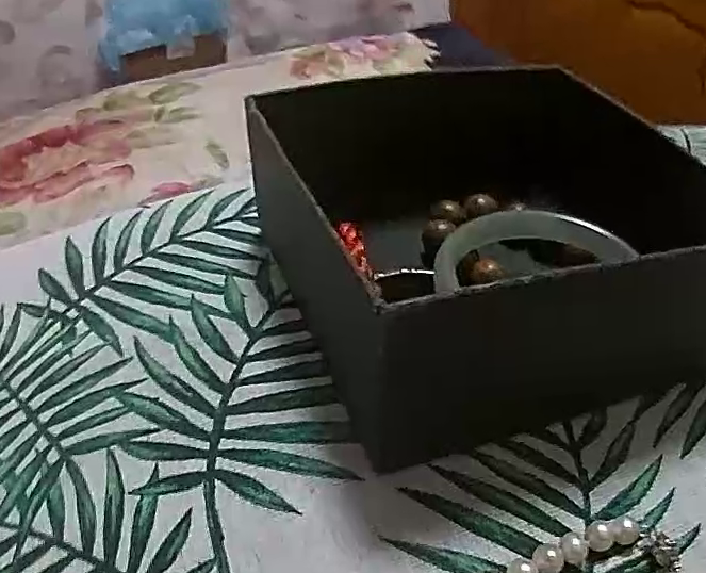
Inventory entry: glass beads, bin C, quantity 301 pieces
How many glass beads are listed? The entry lists 301 pieces.
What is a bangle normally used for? It is worn around the wrist as jewellery.
What distance separates the spot at (102, 490) from the camera (mm)? Tell me briefly. The depth at the spot at (102, 490) is 161 millimetres.
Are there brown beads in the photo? Yes, there are brown beads in the photo.
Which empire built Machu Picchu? The Inca Empire
Next, the distance between the black open box near (581, 343) and the spot at (102, 490). (in mm) Answer in a sentence. The segment joining the black open box near (581, 343) and the spot at (102, 490) has a length of 131 millimetres.
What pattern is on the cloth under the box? Green palm leaves
